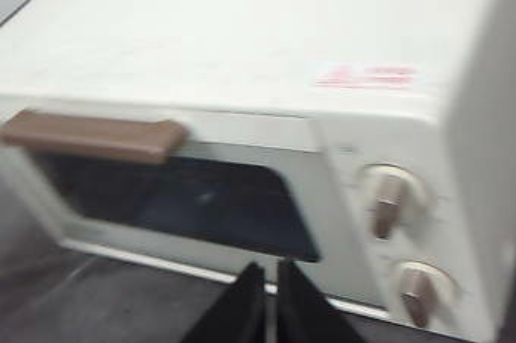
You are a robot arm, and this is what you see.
1. Lateral offset direction of the knobs at (x=389, y=201) relative to the TCP: left or right?
right
2. Camera-to-knobs at (x=389, y=201) range, in metres? Number only.
0.317
